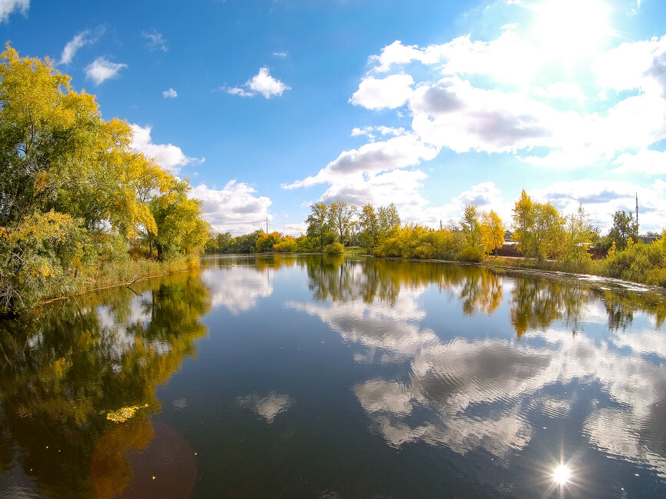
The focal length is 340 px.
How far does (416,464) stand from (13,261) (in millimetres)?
16974

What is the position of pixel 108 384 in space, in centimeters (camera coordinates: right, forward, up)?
(-552, 843, -332)

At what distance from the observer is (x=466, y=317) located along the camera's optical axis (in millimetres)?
14738

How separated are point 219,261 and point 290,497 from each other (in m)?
61.9

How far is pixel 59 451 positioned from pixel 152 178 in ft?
112

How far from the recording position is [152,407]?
23.5 ft

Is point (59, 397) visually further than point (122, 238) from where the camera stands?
No

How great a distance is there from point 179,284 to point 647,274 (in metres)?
35.4

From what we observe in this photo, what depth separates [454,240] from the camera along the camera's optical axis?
5250cm

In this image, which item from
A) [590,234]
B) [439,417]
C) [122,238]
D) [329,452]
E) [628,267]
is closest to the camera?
[329,452]

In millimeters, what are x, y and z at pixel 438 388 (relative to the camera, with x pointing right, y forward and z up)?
(2413, 7834, -3180)

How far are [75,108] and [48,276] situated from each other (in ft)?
30.3

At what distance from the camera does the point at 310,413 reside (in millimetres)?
6797

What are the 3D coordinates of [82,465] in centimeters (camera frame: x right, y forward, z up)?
(-389, 534, -337)

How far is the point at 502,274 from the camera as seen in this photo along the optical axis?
3386 centimetres

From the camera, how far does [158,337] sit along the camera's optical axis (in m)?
12.5

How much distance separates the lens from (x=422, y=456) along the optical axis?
5.40 meters

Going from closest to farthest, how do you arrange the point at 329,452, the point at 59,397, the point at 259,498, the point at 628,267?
the point at 259,498 < the point at 329,452 < the point at 59,397 < the point at 628,267

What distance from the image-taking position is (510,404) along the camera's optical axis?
281 inches

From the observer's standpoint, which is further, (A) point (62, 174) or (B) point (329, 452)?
(A) point (62, 174)

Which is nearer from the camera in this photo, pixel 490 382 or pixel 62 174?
pixel 490 382

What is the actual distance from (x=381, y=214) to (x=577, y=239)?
42.6 m

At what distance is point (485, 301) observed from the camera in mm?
19001
